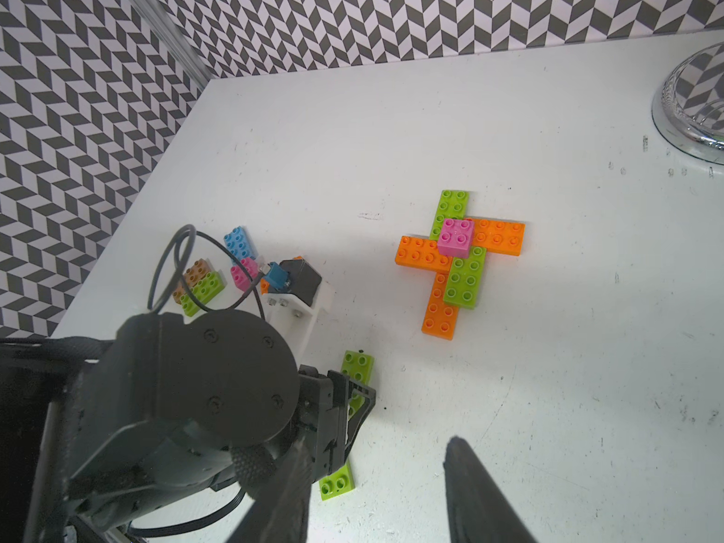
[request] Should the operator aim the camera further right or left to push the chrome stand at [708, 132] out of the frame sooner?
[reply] left
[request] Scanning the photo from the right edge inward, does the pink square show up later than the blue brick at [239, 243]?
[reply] no
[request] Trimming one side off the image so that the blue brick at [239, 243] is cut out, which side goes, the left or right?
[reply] left
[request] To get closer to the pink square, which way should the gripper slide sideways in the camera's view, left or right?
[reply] right
